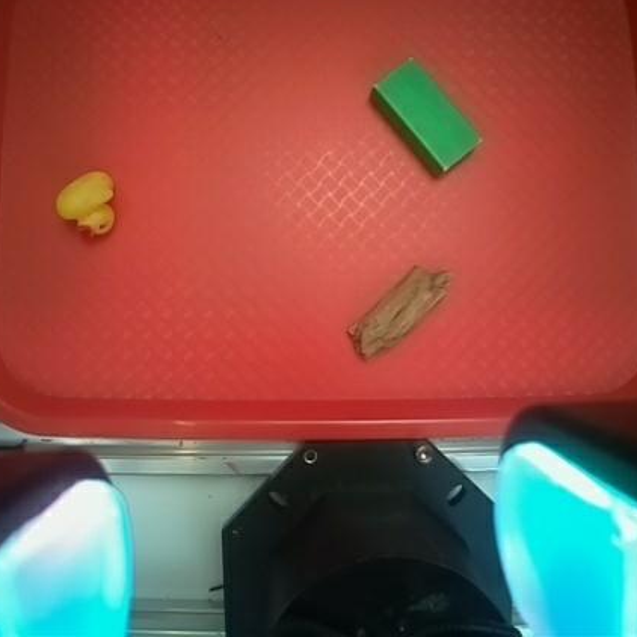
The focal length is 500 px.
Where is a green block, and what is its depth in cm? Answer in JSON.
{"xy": [433, 127], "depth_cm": 29.3}
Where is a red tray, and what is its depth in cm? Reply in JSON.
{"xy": [198, 55], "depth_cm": 30.4}
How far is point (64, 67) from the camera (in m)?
0.301
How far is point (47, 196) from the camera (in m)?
0.296
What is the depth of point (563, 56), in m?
0.309
